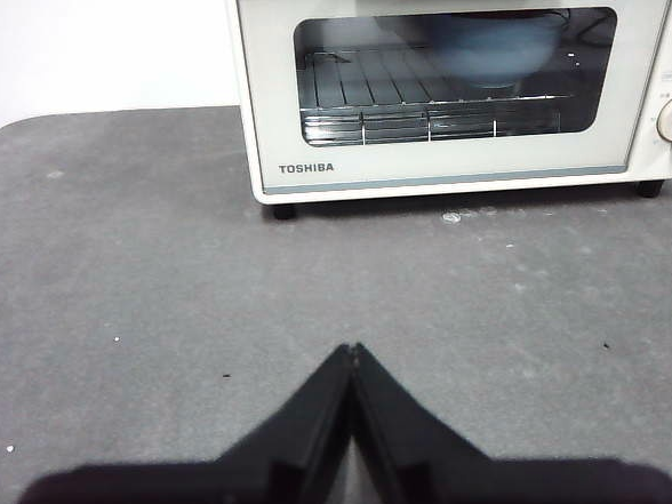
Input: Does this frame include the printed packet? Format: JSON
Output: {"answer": false}
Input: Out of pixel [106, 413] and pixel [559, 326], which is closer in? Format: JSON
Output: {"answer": "pixel [106, 413]"}
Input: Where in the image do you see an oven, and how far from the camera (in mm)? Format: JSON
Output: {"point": [455, 89], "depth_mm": 374}
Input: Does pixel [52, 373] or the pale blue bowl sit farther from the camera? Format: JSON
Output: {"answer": "pale blue bowl"}
